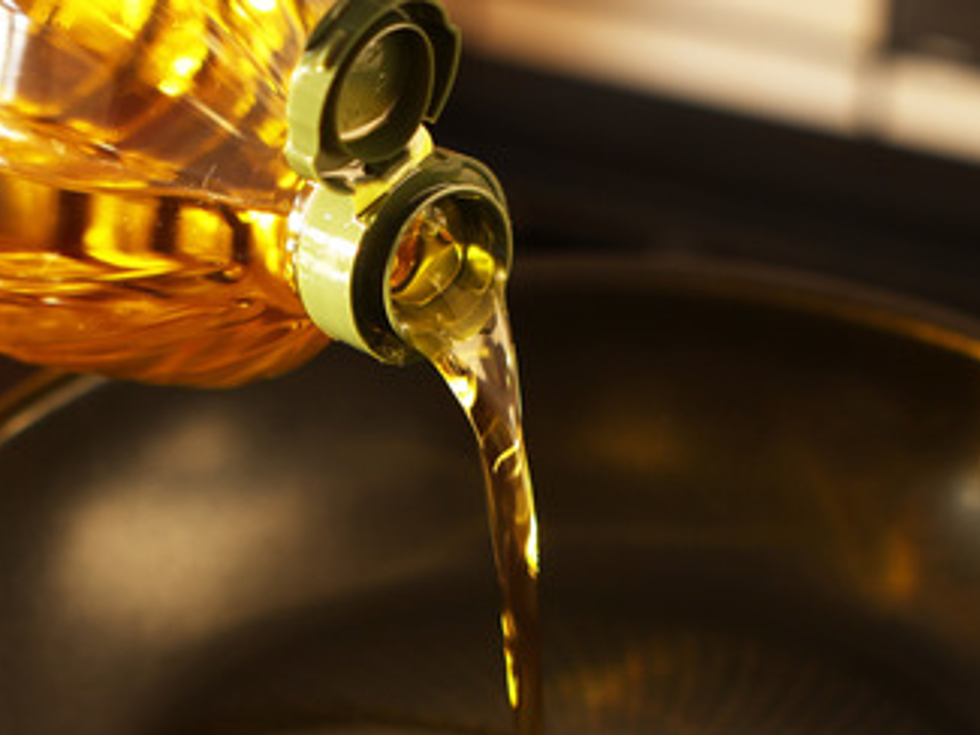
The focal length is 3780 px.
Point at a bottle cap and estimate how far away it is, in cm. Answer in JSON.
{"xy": [402, 254], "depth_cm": 61.5}
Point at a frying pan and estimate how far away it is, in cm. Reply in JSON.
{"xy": [710, 637], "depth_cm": 72.2}
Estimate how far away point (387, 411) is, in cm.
73.1
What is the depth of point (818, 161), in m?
0.866
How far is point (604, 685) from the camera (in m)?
0.714
